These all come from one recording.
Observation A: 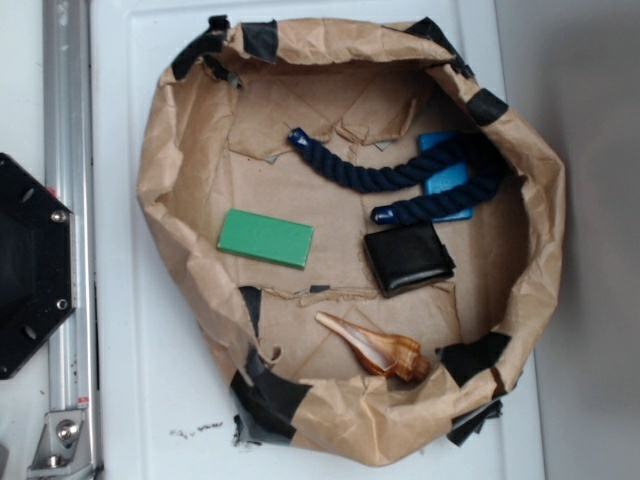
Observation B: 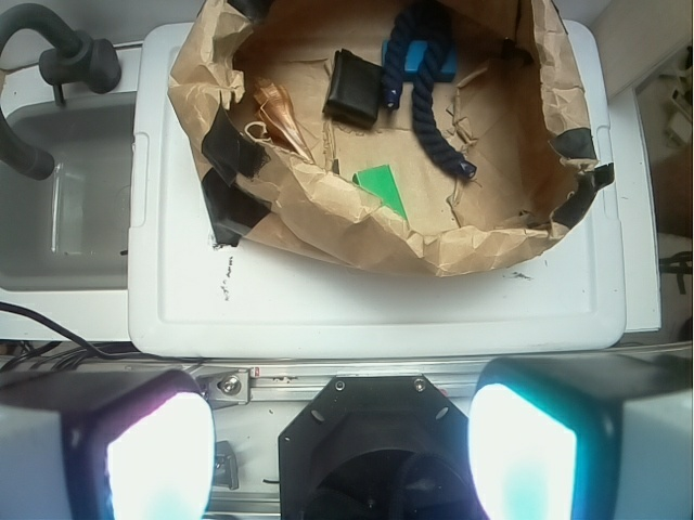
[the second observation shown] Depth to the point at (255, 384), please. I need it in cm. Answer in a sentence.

The camera is 28.5 cm from the point at (255, 384).

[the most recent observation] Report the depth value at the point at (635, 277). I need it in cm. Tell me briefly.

28.2 cm or so.

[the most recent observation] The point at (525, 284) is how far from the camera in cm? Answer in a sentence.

That's 28.4 cm.

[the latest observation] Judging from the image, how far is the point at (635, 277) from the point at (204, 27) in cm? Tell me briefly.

Around 37.3 cm, point to point.

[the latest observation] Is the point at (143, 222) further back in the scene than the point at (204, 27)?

Yep

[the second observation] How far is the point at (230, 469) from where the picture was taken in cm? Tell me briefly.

About 27.4 cm.

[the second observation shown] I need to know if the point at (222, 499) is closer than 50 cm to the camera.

Yep

